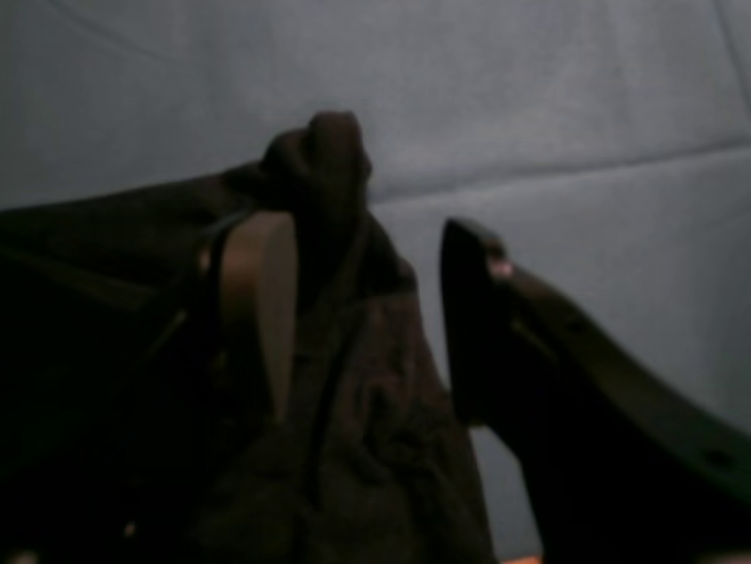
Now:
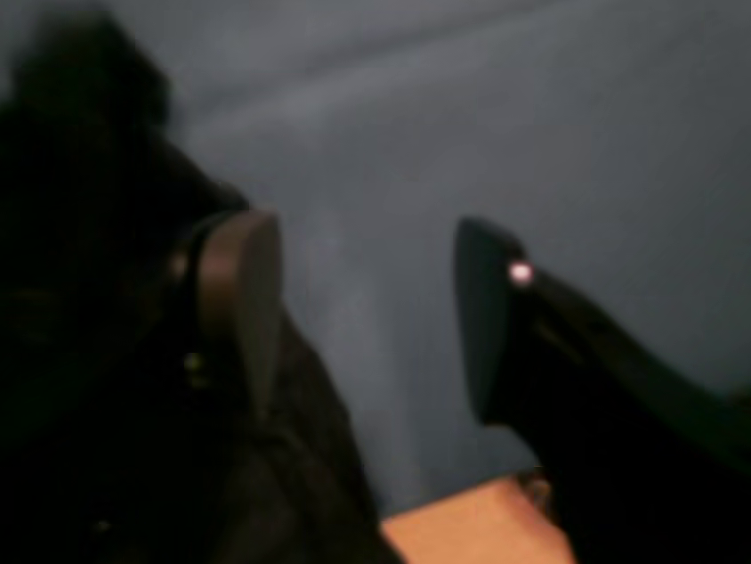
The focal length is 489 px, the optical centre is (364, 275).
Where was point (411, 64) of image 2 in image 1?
[550, 187]
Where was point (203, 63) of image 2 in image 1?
[391, 159]
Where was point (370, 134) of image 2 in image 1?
[513, 234]
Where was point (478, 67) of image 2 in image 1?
[601, 198]
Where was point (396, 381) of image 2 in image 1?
hidden
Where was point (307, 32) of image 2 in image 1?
[473, 150]
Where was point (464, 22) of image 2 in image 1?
[592, 163]
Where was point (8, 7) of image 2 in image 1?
[250, 92]
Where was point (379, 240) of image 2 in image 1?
hidden
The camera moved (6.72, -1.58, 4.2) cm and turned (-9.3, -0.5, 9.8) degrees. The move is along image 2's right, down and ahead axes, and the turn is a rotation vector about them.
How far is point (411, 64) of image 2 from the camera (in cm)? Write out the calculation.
In image 1: (550, 187)
Lens distortion: small
With the camera's turn undone = (550, 187) rotated by (9.3, 0.5, -9.8) degrees = (539, 69)
Shift in x = 539 - 411 = 128 px
Pixels from centre = 539 - 364 = 175 px
Depth = (focal length * move right - pixels from centre * move ahead) / shift = (489 * 6.72 - 175 * 4.2) / 128 = (3286.08 - 735) / 128 = 2551.08 / 128 = 19.9 cm
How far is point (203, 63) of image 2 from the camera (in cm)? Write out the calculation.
In image 1: (391, 159)
Lens distortion: small
With the camera's turn undone = (391, 159) rotated by (9.3, 0.5, -9.8) degrees = (369, 68)
Shift in x = 369 - 203 = 166 px
Pixels from centre = 369 - 364 = 5 px
Depth = (focal length * move right - pixels from centre * move ahead) / shift = (489 * 6.72 - 5 * 4.2) / 166 = (3286.08 - 21) / 166 = 3265.08 / 166 = 19.7 cm
